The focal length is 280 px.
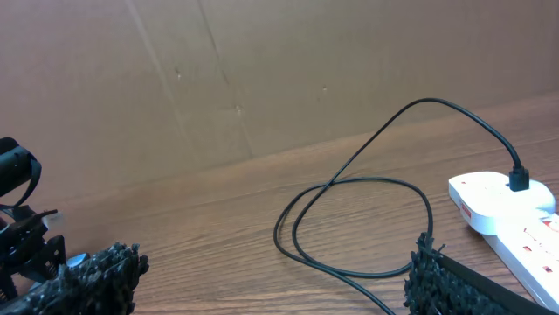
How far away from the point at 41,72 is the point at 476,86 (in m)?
0.93

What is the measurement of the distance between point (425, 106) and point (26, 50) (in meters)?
0.86

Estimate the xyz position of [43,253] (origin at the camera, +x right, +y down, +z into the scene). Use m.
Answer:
(-0.314, 0.130, 0.378)

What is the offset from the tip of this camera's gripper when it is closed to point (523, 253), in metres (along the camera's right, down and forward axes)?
(0.215, 0.050, 0.150)

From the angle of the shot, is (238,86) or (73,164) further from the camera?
(73,164)

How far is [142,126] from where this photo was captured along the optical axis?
670mm

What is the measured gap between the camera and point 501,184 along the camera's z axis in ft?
0.93

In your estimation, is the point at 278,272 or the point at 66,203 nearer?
the point at 278,272

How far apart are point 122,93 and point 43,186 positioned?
0.40m

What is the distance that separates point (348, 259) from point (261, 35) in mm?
440

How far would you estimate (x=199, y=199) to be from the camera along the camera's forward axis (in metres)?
0.56

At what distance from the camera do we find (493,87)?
548 millimetres

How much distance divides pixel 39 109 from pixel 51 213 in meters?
0.37

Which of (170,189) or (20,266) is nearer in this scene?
(20,266)

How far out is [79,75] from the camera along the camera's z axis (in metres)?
0.63

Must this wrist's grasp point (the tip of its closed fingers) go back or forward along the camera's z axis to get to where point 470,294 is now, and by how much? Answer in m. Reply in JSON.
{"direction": "back", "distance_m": 0.027}

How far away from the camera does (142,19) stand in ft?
1.86

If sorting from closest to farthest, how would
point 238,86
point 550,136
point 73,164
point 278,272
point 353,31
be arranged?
point 278,272
point 550,136
point 353,31
point 238,86
point 73,164

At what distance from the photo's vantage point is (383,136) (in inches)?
22.56

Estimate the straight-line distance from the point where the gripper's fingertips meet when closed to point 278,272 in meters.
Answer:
0.27

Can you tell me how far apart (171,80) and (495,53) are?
0.64 metres

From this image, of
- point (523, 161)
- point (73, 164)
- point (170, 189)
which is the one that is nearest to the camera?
point (523, 161)

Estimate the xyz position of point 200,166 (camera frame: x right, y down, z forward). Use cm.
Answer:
(-18.9, 2.6, 70.0)

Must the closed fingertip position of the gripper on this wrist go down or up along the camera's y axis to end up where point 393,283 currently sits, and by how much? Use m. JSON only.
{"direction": "down", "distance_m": 0.093}

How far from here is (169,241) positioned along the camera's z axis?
0.46 m

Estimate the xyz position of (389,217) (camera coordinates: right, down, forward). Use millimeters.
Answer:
(147, 79, 367)

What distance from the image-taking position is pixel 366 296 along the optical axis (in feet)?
0.92
